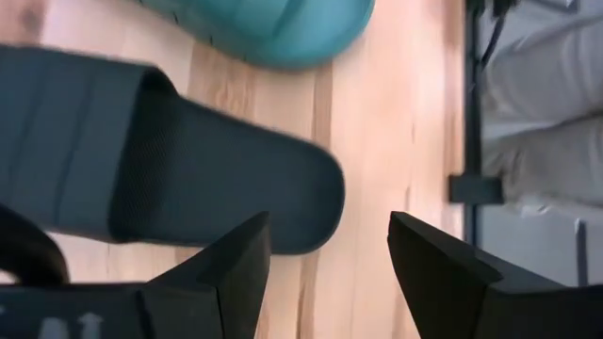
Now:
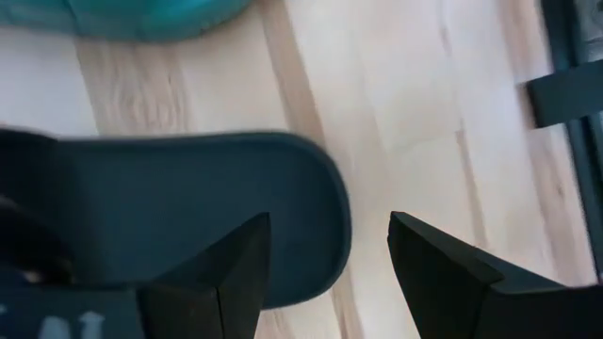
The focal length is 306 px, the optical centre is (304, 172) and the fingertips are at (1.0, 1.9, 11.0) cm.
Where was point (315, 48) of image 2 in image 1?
[341, 107]
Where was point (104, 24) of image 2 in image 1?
[232, 43]
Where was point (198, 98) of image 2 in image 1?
[260, 106]
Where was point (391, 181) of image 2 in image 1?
[362, 206]
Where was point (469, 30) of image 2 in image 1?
[427, 133]
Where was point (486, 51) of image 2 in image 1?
[432, 148]
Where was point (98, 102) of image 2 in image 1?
[194, 82]
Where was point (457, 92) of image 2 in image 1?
[411, 166]
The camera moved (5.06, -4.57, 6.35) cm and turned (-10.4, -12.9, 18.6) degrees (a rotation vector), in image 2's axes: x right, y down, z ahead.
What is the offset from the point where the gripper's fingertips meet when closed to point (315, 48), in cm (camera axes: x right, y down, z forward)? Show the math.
In image 1: (341, 107)
Lens distortion: small
Without the rotation = (341, 107) rotated by (10.4, 12.9, -18.6) degrees = (382, 20)
Shift in x = 382 - 315 = 67 px
Pixels from centre = 382 - 304 = 78 px
Depth = (focal length * move right - pixels from centre * move ahead) / shift = (306 * 5.06 - 78 * 6.35) / 67 = (1548.36 - 495.3) / 67 = 1053.06 / 67 = 15.7 cm
Right of the camera = (x - centre x) * depth / focal length = (315 - 304) * 15.7 / 306 = 0.6 cm
Down from the camera = (y - centre y) * depth / focal length = (48 - 172) * 15.7 / 306 = -6.4 cm
Offset = (right, down, depth) - fingertips = (0.6, -6.4, 15.7) - (1.0, 1.9, 11.0) = (-0.4, -8.3, 4.7) cm
Between the fingers? no
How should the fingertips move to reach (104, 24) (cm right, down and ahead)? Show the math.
In image 1: (232, 43)
Lens distortion: small
Without the rotation = (232, 43) rotated by (10.4, 12.9, -18.6) degrees = (250, 1)
Shift in x = 250 - 104 = 146 px
Pixels from centre = 250 - 304 = -54 px
Depth = (focal length * move right - pixels from centre * move ahead) / shift = (306 * 5.06 - (-54) * 6.35) / 146 = (1548.36 - (-342.9)) / 146 = 1891.26 / 146 = 13.0 cm
Right of the camera: about -8.7 cm
Down from the camera: about -6.3 cm
Offset = (right, down, depth) - fingertips = (-8.7, -6.3, 13.0) - (1.0, 1.9, 11.0) = (-9.7, -8.2, 2.0) cm
Between the fingers? no
